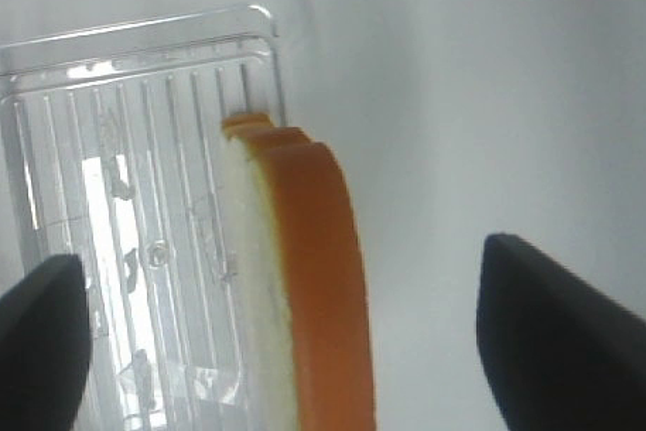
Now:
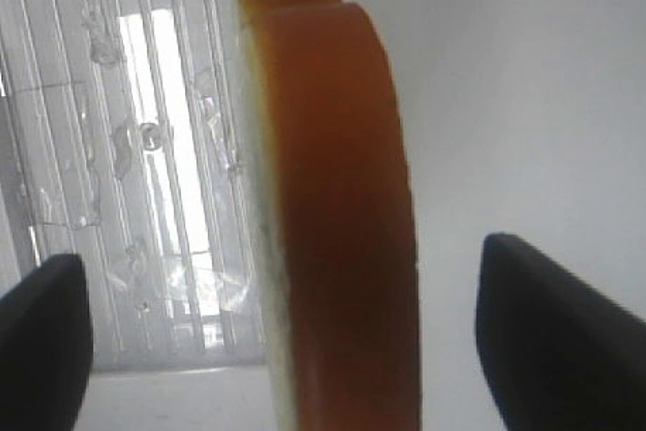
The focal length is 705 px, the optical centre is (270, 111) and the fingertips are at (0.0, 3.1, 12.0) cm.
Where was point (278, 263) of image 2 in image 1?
[280, 305]
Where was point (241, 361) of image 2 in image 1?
out of view
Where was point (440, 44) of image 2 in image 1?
[383, 171]
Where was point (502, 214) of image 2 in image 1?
[435, 305]
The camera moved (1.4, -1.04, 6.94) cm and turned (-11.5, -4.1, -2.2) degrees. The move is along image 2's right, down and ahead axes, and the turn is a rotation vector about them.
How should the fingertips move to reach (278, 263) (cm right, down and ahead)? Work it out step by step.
Match in image 1: (280, 305)
Lens distortion: small
Without the rotation = (280, 305) rotated by (11.5, 4.1, 2.2) degrees = (325, 160)
Disparity in y = 160 - 263 = -103 px
Pixels from centre = 160 - 111 = 49 px
Depth = (focal length · move down - pixels from centre · move ahead) / disparity = (705 · (-1.04) - 49 · 6.94) / (-103) = (-733.2 - 340.06) / (-103) = -1073.26 / (-103) = 10.4 cm
Right of the camera = (x - centre x) · depth / focal length = (278 - 270) · 10.4 / 705 = 0.1 cm
Down from the camera = (y - centre y) · depth / focal length = (263 - 111) · 10.4 / 705 = 2.2 cm
From the fingertips = (right, down, depth) - fingertips = (0.1, 2.2, 10.4) - (0.0, 3.1, 12.0) = (0.1, -0.9, -1.6) cm
Between the fingers? maybe
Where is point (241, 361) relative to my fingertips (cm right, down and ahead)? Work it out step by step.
Match in image 1: out of view, so can't triangulate
Estimated depth ≈ 26.7 cm
Right of the camera = (x - centre x) · depth / focal length = (241 - 270) · 26.7 / 705 = -1.1 cm
Down from the camera = (y - centre y) · depth / focal length = (361 - 111) · 26.7 / 705 = 9.5 cm
From the fingertips = (right, down, depth) - fingertips = (-1.1, 9.5, 26.7) - (0.0, 3.1, 12.0) = (-1.1, 6.4, 14.7) cm
Between the fingers? no
